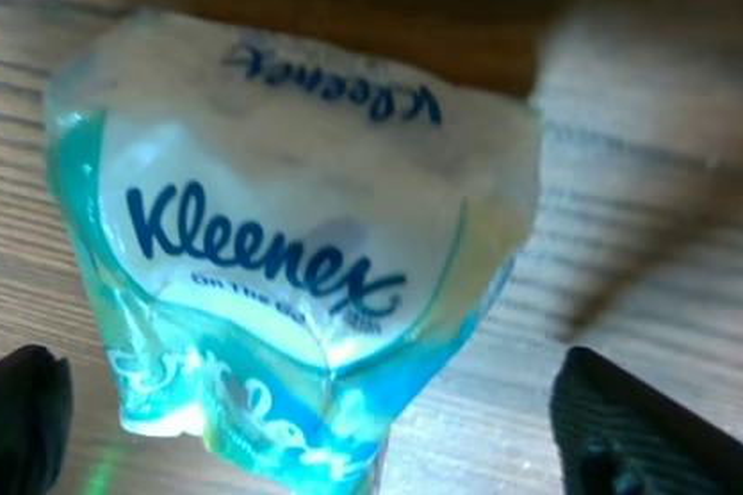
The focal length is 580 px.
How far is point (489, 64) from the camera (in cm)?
7.0
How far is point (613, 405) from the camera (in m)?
0.077
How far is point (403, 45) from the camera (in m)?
0.071
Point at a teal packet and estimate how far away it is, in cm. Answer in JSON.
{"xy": [294, 186], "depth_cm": 5.5}
